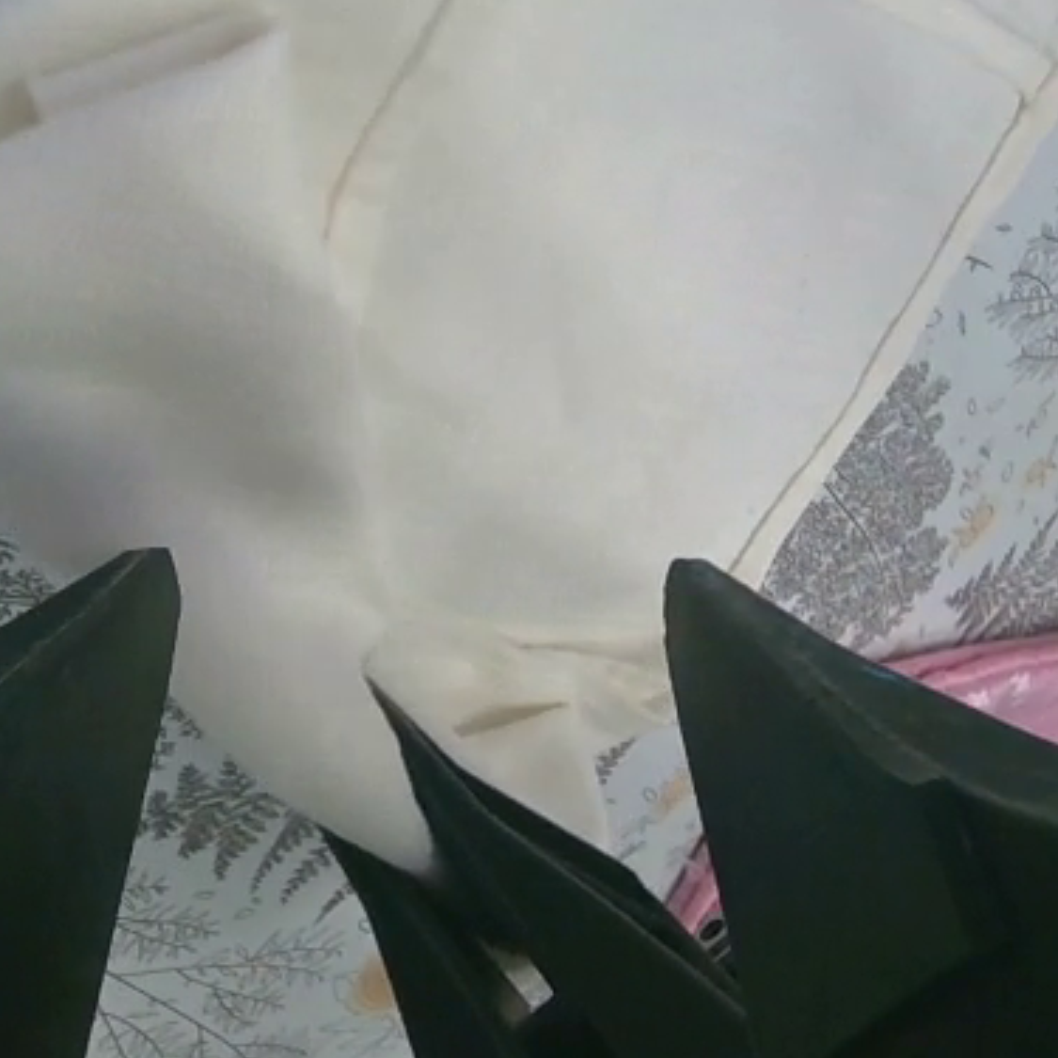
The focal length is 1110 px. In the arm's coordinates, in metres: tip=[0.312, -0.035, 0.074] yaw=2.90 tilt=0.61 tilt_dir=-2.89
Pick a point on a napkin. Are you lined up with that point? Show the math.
Napkin: pixel (478, 238)
Spot straight below the gripper: (278, 429)
Error right in the picture ~ 0.045 m
Error up in the picture ~ 0.019 m
Picture right, in the arm's axes = (cos(yaw), sin(yaw)) = (cos(2.90), sin(2.90)) = (-0.971, 0.239)
Picture up, in the arm's axes = (-sin(yaw), cos(yaw)) = (-0.239, -0.971)
Move = error right * picture right + error up * picture up = 0.045 * (-0.971, 0.239) + 0.019 * (-0.239, -0.971) = (-0.048, -0.008) m
Target = tip + move = (0.312, -0.035) + (-0.048, -0.008) = (0.264, -0.043) m
Length of the move = sqrt((-0.048)**2 + (-0.008)**2) = 0.049 m
Lined up (within 0.02 m)? 0.049 >= 0.02, so no
